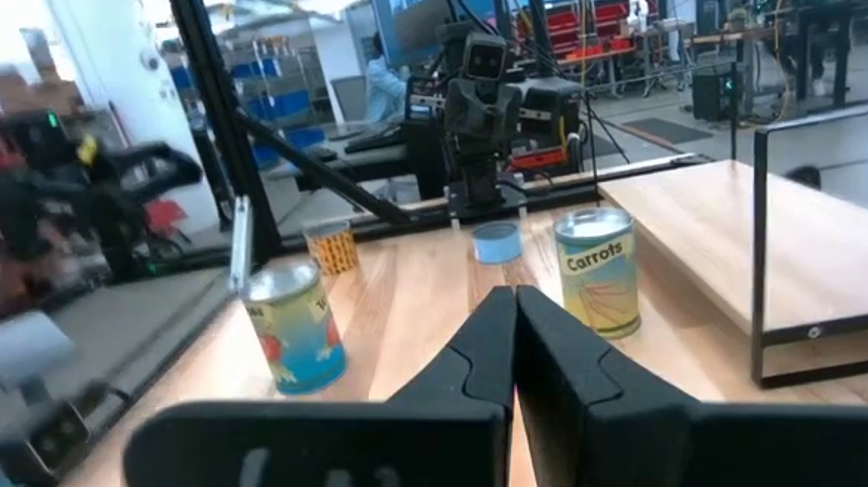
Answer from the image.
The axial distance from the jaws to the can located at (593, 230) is 26.4 centimeters.
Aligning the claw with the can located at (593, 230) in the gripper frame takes 8.9 centimeters right and 8.5 centimeters down.
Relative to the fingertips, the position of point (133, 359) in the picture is lower.
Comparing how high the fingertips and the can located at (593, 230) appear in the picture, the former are lower.
